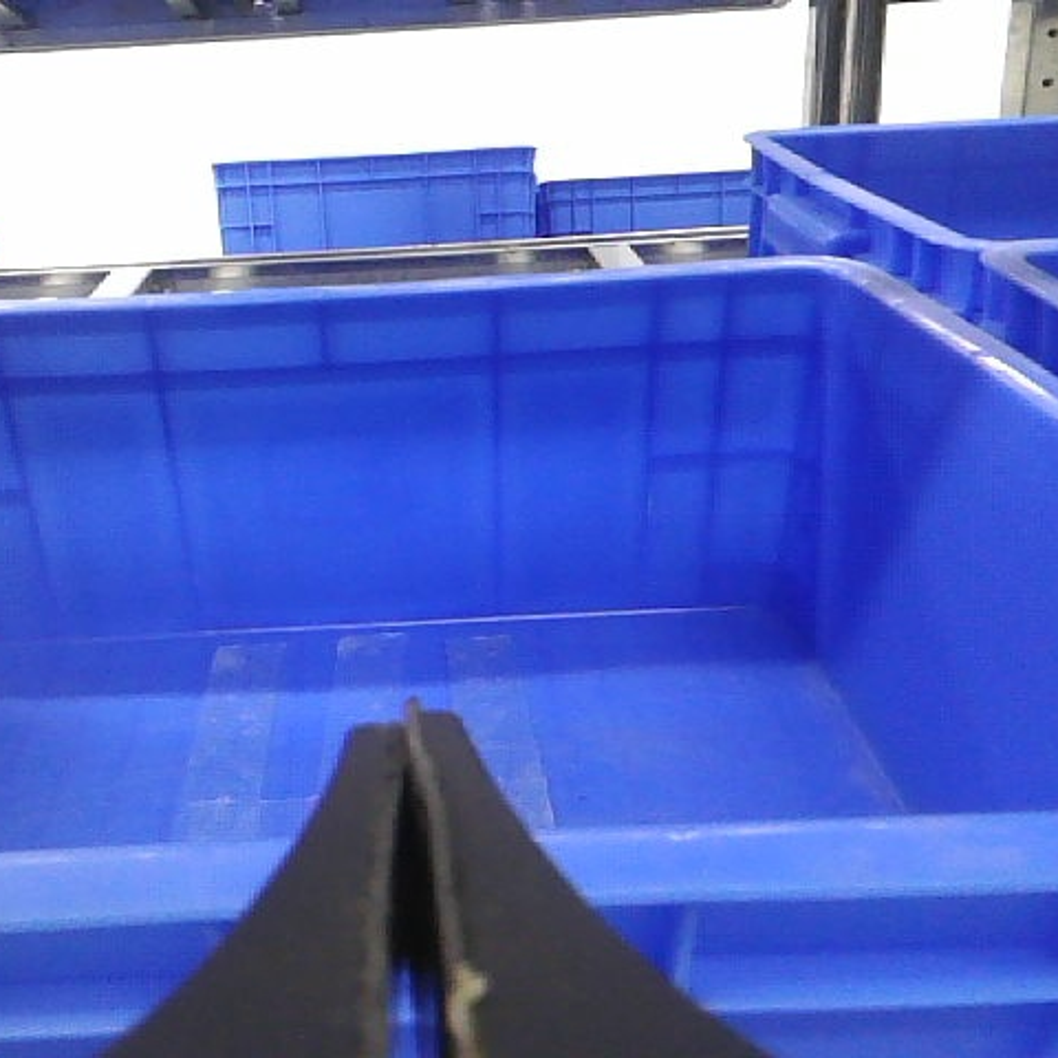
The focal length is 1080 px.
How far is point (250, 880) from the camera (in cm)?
16.6
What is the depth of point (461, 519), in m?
0.477
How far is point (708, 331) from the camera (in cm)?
44.3
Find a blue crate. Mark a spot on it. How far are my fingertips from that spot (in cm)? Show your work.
Where the fingertips would meet: pixel (413, 801), depth ≈ 11.7 cm
Blue crate: pixel (448, 197), depth ≈ 149.1 cm
Forward = object depth - fingertip depth = 149.1 - 11.7 = 137.4 cm
Right of the fingertips ≈ 8.4 cm
Down from the fingertips ≈ -45.2 cm
Straight-line distance = sqrt(forward^2 + right^2 + down^2) = sqrt(137.4^2 + 8.4^2 + (-45.2)^2) = 144.9 cm
